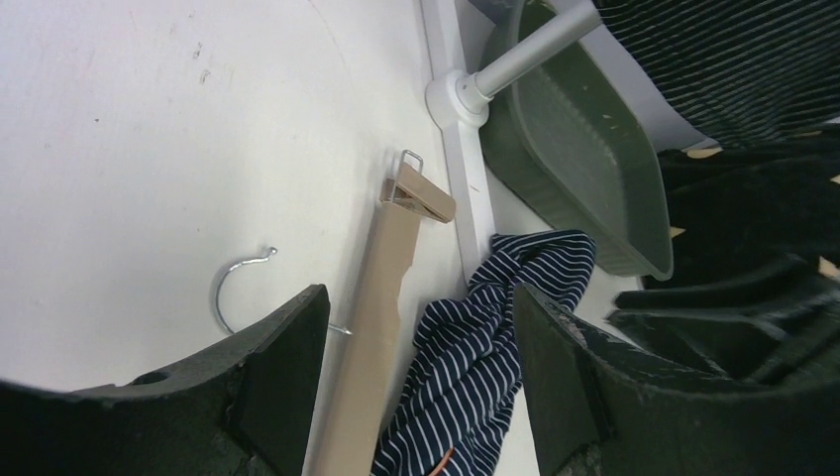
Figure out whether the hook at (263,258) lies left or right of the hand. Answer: Left.
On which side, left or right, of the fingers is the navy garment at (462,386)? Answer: Right.
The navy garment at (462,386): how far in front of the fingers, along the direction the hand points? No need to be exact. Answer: 12 mm.
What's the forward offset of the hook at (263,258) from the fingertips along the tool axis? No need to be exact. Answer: 62 mm.
